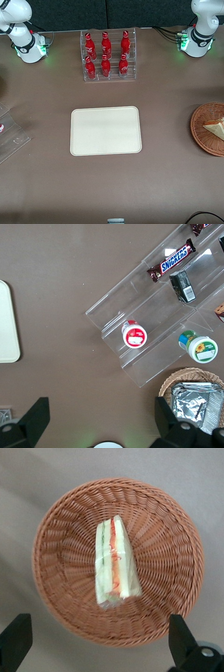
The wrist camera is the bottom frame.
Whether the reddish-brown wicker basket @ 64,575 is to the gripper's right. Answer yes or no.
No
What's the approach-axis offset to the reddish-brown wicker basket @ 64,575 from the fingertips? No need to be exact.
That'd be 28 cm.
